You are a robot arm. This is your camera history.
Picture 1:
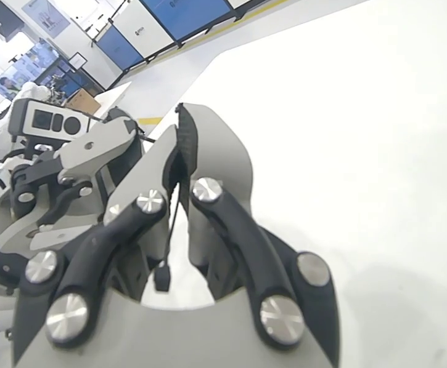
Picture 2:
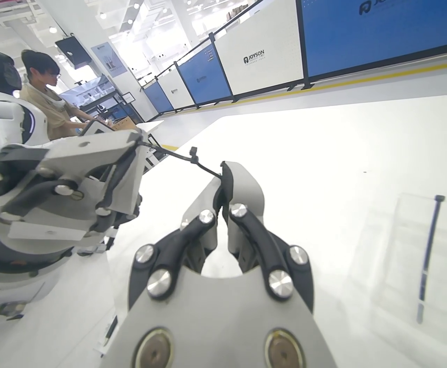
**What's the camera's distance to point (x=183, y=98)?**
Depth: 372.7cm.

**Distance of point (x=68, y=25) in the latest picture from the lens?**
260.6cm.

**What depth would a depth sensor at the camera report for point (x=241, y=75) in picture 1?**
52.3cm or so.

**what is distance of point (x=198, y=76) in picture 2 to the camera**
I'd estimate 301.8cm.

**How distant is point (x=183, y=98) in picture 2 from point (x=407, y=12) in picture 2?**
About 364.2cm.

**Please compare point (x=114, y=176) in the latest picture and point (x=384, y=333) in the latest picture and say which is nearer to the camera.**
Pretty sure it's point (x=114, y=176) in the latest picture.

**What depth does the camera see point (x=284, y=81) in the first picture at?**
I'd estimate 41.3cm.

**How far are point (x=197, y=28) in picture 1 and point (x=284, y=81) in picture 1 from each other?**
Approximately 322.2cm.

